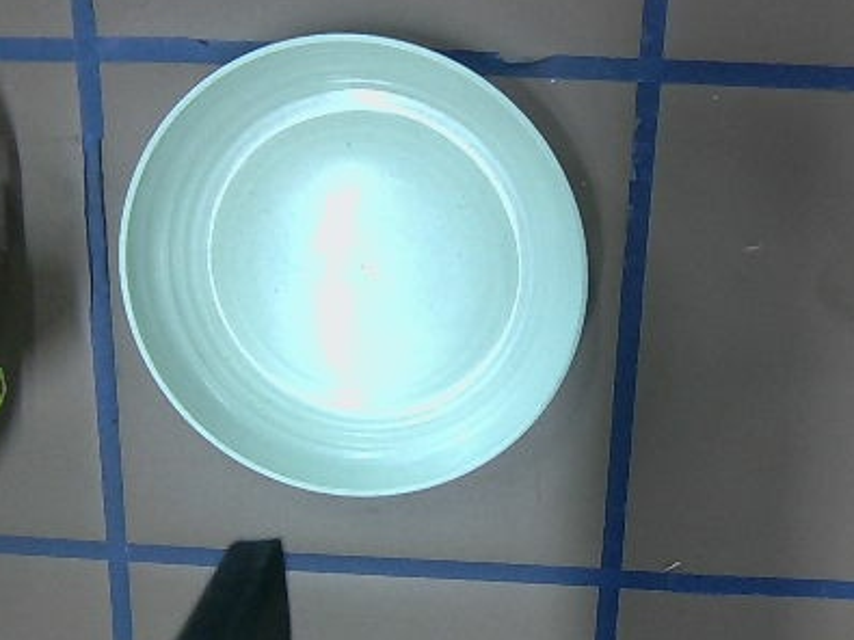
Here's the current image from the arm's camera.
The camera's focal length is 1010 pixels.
From this photo, how wide is the pale mint-green plate?
(A) 19.2 cm
(B) 62.8 cm
(C) 34.7 cm
-> (A)
